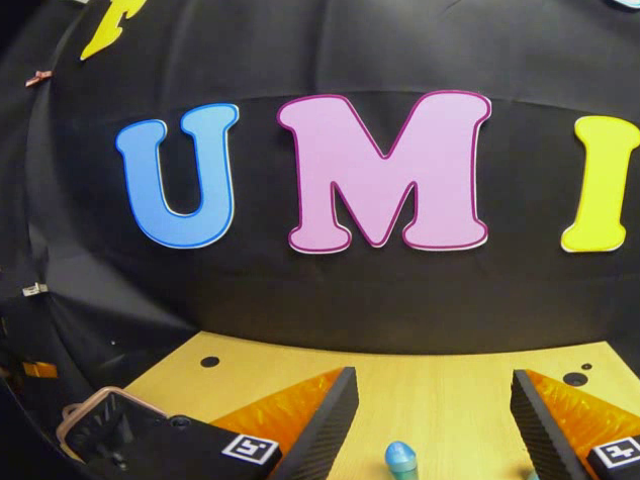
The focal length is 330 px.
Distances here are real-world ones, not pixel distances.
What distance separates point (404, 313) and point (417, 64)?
21.23 inches

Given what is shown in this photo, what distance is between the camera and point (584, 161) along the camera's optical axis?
0.406 metres

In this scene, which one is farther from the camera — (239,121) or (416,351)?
(416,351)

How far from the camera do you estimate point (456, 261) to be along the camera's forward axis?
0.545 metres

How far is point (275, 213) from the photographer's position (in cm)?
61.1

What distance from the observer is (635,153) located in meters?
0.361

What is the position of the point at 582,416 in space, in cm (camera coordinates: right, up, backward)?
(8.3, -7.4, -6.8)

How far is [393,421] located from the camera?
0.500 meters

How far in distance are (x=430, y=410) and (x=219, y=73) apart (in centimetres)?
83.2

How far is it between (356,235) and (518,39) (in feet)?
1.653

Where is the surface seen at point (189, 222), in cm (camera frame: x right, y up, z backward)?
(-28.9, 3.9, -66.3)

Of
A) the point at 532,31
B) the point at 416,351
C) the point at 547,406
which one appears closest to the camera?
the point at 547,406

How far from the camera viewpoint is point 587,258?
1.506 feet

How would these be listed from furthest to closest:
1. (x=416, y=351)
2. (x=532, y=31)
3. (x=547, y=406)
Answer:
(x=416, y=351), (x=532, y=31), (x=547, y=406)

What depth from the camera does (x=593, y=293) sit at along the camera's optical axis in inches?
18.86

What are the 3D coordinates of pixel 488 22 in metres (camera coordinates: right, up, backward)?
(0.249, 0.439, -0.386)

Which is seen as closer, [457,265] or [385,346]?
[457,265]

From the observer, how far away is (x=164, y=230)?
2.266 feet

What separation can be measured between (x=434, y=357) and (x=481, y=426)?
25.6 centimetres

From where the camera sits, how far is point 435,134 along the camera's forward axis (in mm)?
476

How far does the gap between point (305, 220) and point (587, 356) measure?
70.7 cm

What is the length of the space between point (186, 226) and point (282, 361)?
414mm

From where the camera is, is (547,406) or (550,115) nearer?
(547,406)
